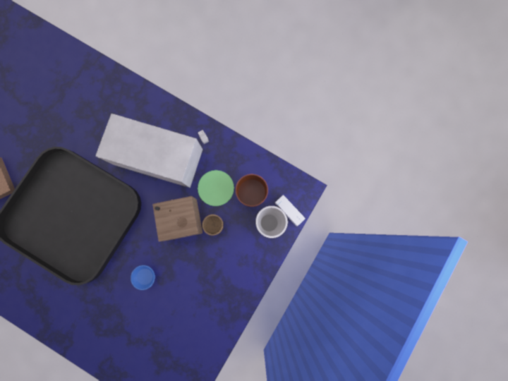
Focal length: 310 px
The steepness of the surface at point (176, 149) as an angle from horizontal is 0°.
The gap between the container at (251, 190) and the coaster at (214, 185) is 11 millimeters.
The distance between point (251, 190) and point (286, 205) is 96 millimeters.
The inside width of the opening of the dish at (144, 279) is 54 millimeters.
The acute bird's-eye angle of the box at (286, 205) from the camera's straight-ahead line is 47°.
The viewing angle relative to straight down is 7°.
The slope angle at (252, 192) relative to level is 0°.
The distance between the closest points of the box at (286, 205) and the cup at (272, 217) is 19 millimeters.
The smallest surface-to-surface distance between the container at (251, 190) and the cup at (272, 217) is 19 millimeters.
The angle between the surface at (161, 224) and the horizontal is 0°.
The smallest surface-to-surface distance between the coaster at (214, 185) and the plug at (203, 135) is 75 millimeters.
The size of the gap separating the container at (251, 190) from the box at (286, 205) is 27 millimeters.
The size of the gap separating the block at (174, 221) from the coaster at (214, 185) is 11 millimeters.
